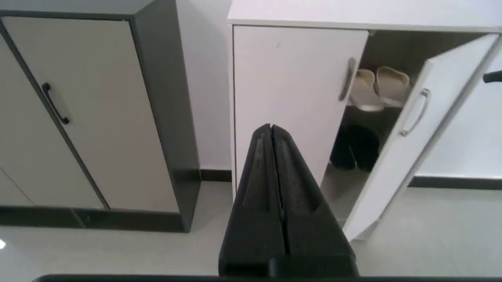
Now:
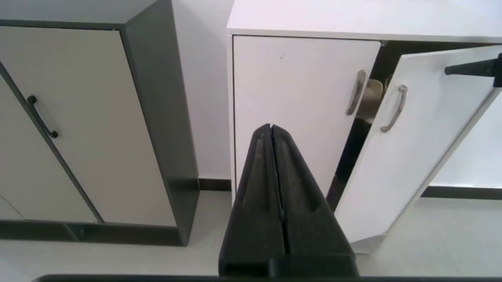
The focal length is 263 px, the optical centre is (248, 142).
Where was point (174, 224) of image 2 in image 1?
[177, 210]
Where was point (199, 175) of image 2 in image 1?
[201, 166]
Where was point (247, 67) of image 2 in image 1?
[246, 56]
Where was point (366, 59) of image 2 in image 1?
[355, 48]
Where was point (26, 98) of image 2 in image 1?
[40, 85]
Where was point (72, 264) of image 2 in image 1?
[79, 249]
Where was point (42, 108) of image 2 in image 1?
[55, 95]
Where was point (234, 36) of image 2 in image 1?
[234, 26]
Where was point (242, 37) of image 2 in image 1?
[242, 27]
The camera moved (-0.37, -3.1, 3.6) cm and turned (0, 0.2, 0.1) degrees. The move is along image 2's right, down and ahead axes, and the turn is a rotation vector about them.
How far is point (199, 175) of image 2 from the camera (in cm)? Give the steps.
Same point in image 1: (201, 166)
Lens distortion: small
Without the rotation = (201, 166) rotated by (0, -0.2, -0.1) degrees = (200, 166)
Parallax in y = 166 - 175 = -9 px, too small to triangulate
Depth: about 101.3 cm
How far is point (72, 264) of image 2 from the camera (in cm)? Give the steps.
Same point in image 1: (79, 249)
Lens distortion: small
Without the rotation = (79, 249) rotated by (0, -0.2, -0.1) degrees = (78, 250)
Parallax in y = 250 - 264 = -14 px
Pixels from centre = 250 - 142 = 108 px
Depth = (focal length * move down - pixels from centre * move ahead) / parallax = (263 * (-3.1) - 108 * 3.6) / (-14) = (-815.3 - 388.8) / (-14) = -1204.1 / (-14) = 86.0 cm
